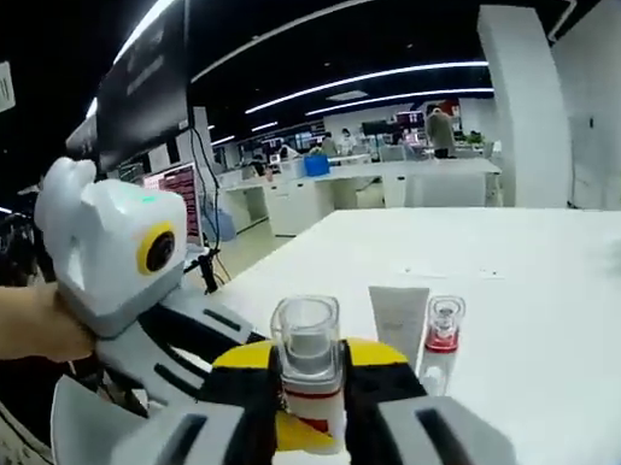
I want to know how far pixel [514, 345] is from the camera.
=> Roughly 0.285m.
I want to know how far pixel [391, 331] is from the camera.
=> Roughly 0.243m.
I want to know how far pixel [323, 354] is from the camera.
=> Roughly 0.097m.
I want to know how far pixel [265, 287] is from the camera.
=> Roughly 0.670m.
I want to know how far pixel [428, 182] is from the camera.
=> Roughly 1.190m.
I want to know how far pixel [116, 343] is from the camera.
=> Roughly 0.087m.
